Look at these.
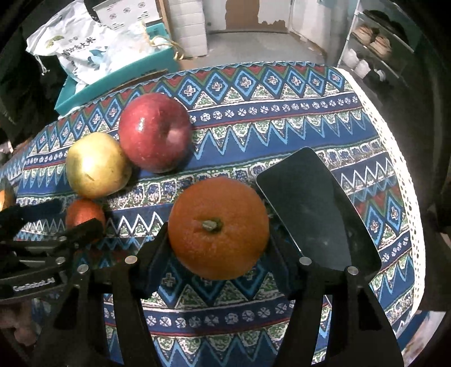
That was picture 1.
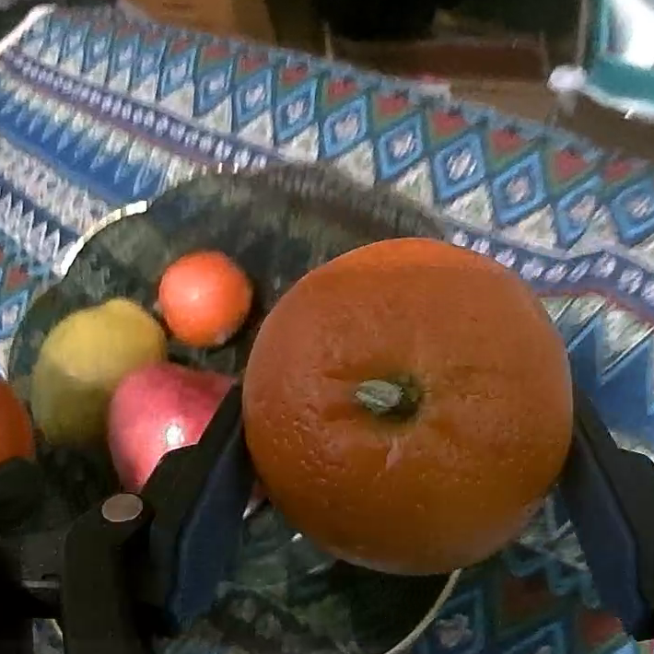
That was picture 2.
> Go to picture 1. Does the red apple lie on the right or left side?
left
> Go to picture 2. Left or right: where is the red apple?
left
